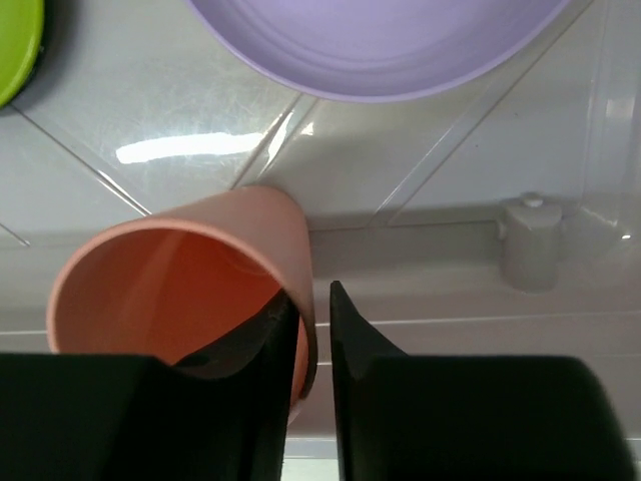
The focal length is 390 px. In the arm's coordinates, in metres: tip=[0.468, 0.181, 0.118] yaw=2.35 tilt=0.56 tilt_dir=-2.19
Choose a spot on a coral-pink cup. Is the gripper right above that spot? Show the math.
Coral-pink cup: at (163, 283)
Where the gripper would land: (337, 220)
Offset right in the picture ≈ -0.074 m
Offset up in the picture ≈ -0.012 m
Picture right, in the arm's axes = (cos(yaw), sin(yaw)) = (cos(2.35), sin(2.35)) = (-0.703, 0.711)
Picture up, in the arm's axes = (-sin(yaw), cos(yaw)) = (-0.711, -0.703)
Move = offset right × picture right + offset up × picture up = -0.074 × (-0.703, 0.711) + (-0.012) × (-0.711, -0.703) = (0.061, -0.044) m
Target = tip + move = (0.468, 0.181) + (0.061, -0.044) = (0.529, 0.137) m
Distance to move = √(0.061² + (-0.044)²) = 0.075 m
Lined up (within 0.02 m)? 0.075 ≥ 0.02, so no
